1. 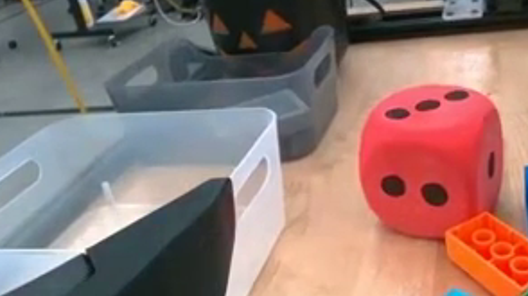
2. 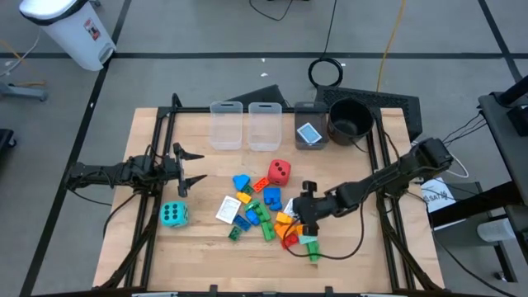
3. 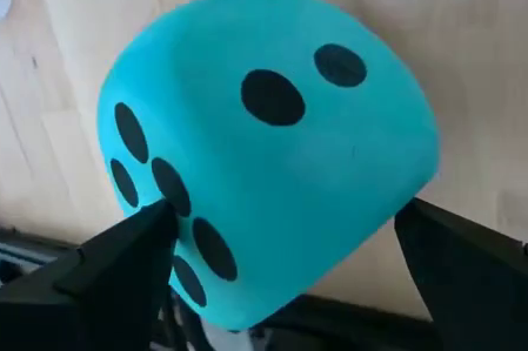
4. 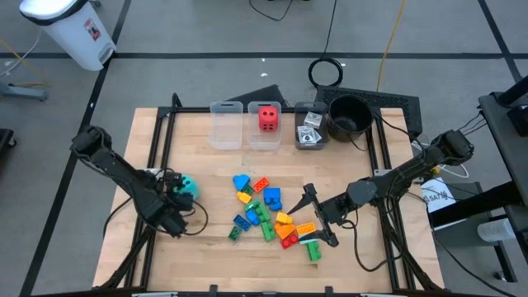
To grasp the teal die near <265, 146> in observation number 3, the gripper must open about 2.7in.
